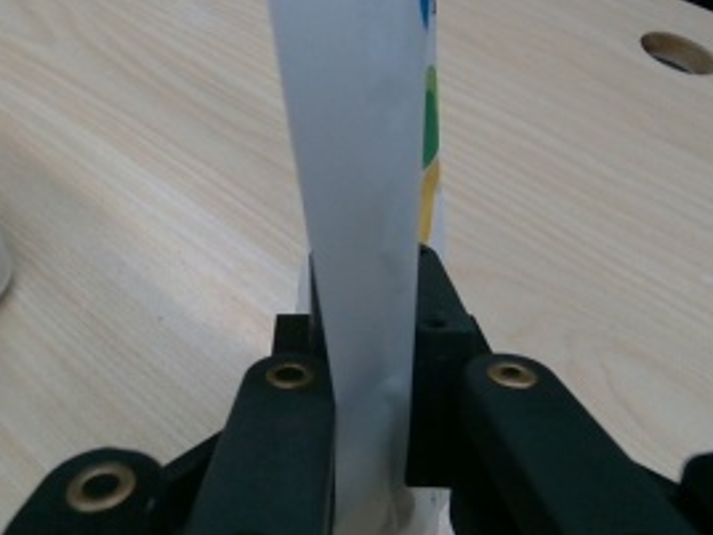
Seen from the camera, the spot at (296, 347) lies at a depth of 0.088 m.
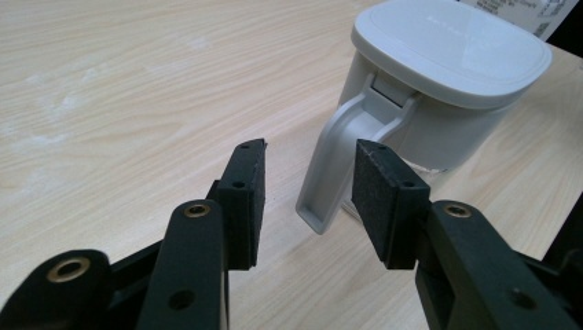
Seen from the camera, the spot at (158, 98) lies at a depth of 0.252 m.
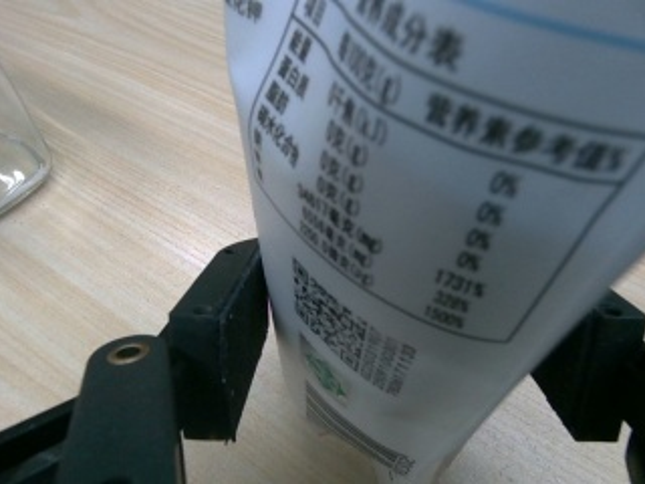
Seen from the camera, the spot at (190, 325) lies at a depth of 0.068 m.
